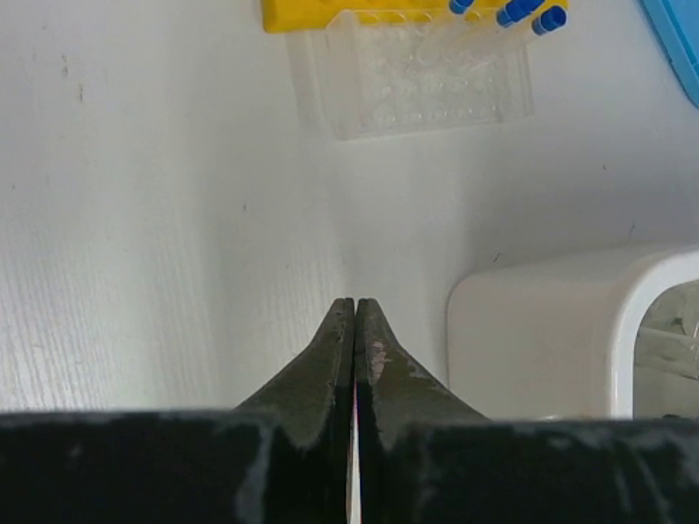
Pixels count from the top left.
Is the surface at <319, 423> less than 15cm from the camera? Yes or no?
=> yes
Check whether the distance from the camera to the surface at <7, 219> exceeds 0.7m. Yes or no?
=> no
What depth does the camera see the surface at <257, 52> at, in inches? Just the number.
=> 13.4
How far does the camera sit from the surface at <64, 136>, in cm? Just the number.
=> 30.8
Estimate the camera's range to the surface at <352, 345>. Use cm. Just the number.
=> 10.9
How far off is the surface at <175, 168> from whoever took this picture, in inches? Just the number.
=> 13.0
